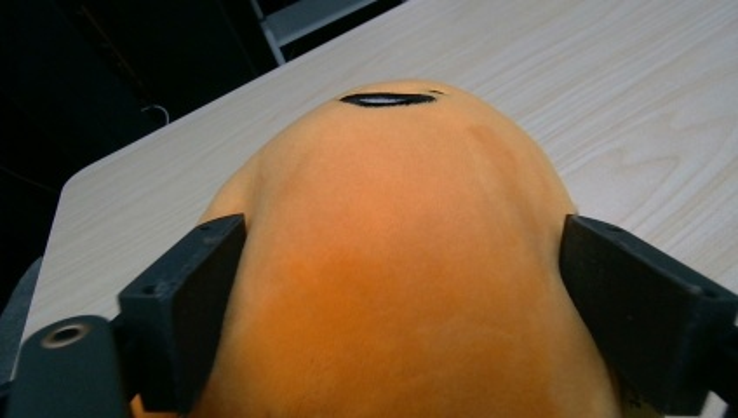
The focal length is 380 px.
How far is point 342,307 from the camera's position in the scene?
0.070 m

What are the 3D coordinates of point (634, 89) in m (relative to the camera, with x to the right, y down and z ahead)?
(0.158, -0.071, 0.224)

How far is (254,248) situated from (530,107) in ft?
0.717

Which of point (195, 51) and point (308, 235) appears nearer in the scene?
point (308, 235)

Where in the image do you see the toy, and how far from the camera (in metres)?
(392, 262), 0.071 metres

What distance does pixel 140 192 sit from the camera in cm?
31.8

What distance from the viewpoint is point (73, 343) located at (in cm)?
5.4

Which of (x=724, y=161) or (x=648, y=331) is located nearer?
(x=648, y=331)

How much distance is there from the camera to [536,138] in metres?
0.219

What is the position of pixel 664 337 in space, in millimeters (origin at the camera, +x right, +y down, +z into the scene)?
(51, 22, 65)

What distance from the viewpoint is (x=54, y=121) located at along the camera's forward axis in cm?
115.0

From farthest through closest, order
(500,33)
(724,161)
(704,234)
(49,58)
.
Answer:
(49,58) > (500,33) > (724,161) > (704,234)

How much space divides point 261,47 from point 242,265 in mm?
1897

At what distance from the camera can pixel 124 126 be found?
4.480 ft

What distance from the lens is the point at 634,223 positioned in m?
0.164

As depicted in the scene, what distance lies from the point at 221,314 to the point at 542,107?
0.755 feet

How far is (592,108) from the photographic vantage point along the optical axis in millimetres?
223
